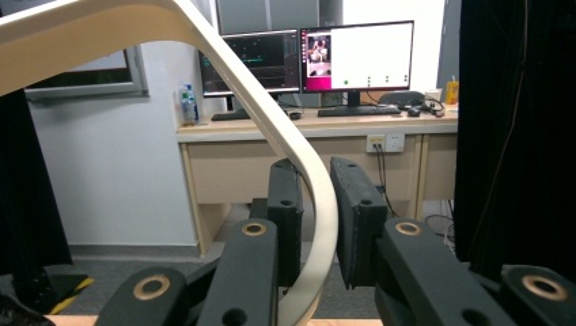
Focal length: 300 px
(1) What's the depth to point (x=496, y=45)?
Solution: 965 millimetres
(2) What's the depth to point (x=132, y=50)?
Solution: 1326 millimetres
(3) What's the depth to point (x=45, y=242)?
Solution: 1410 millimetres
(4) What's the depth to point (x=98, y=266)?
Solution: 1628 millimetres
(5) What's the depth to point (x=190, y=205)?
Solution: 1580 millimetres
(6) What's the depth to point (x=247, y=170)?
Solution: 1501 millimetres
